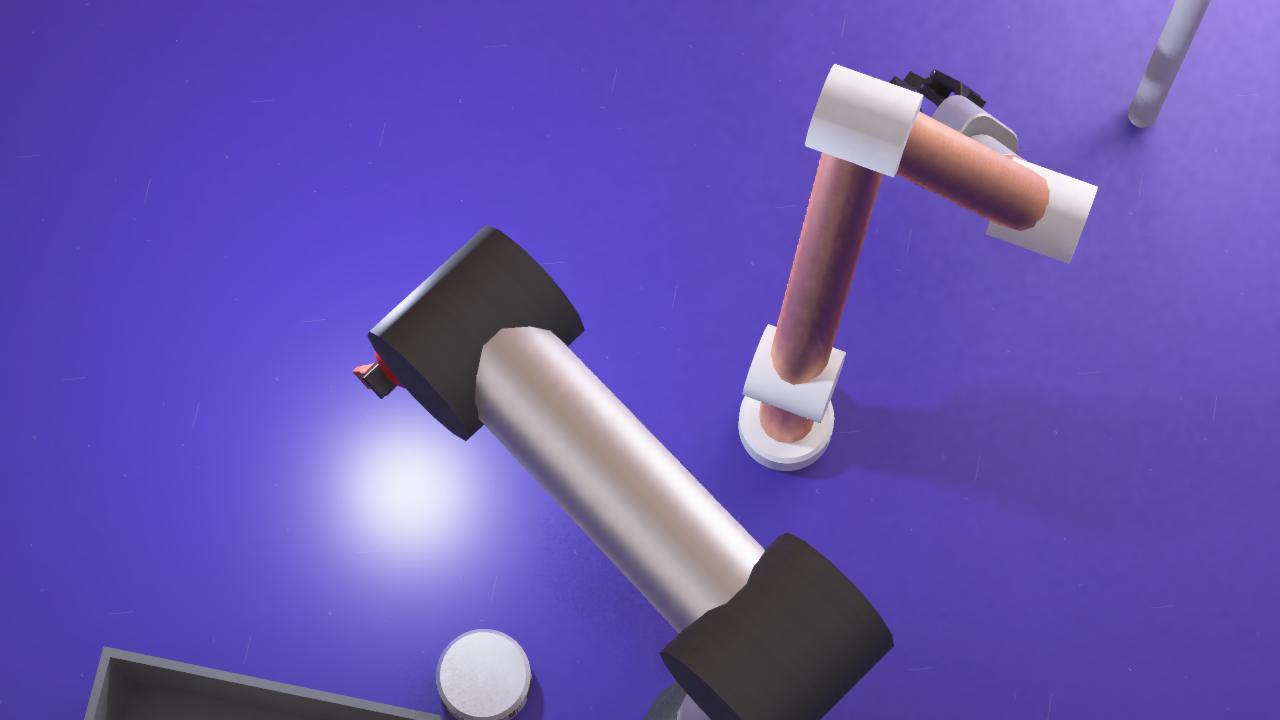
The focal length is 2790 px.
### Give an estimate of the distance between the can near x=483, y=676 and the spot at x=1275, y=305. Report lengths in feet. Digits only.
2.7

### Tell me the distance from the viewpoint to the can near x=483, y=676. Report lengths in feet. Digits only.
8.2

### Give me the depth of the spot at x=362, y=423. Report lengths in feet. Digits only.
8.5

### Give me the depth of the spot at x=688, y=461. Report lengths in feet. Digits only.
8.5

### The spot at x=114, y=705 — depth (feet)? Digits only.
8.1

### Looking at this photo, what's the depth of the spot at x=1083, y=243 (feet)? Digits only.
8.7

